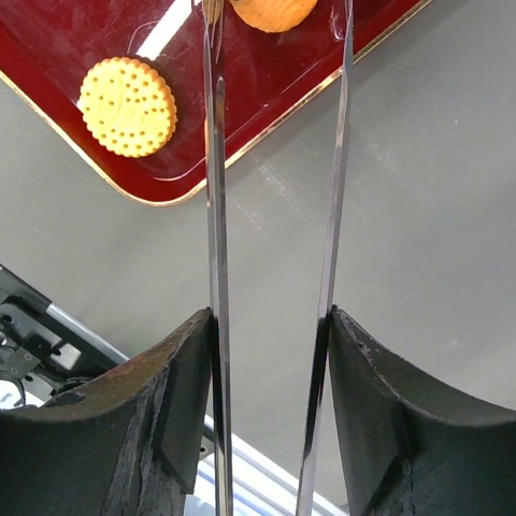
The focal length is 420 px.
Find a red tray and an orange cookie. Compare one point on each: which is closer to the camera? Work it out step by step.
Red tray: at (41, 45), depth ≈ 20.7 cm
Orange cookie: at (271, 16), depth ≈ 18.1 cm
Compare the depths: 18.1 < 20.7
Closer: orange cookie
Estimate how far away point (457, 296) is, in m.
0.273
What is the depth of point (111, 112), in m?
0.211
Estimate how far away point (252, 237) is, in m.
0.259
